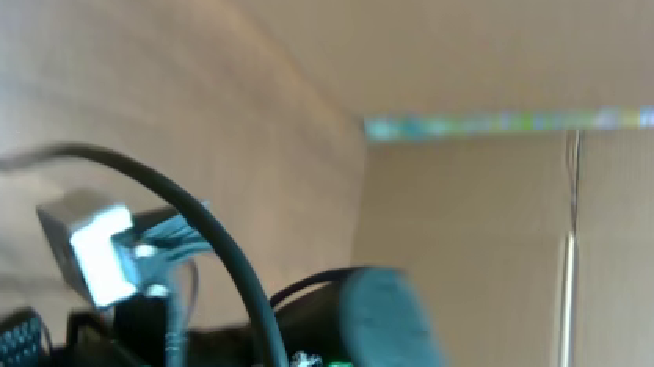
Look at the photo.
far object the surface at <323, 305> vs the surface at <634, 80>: surface at <634, 80>
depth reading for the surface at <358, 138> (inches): 47
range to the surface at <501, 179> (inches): 42
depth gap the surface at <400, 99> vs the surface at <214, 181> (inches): 12
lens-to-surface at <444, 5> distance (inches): 30
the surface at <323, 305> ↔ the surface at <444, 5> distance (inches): 25
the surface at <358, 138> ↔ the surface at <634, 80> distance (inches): 21
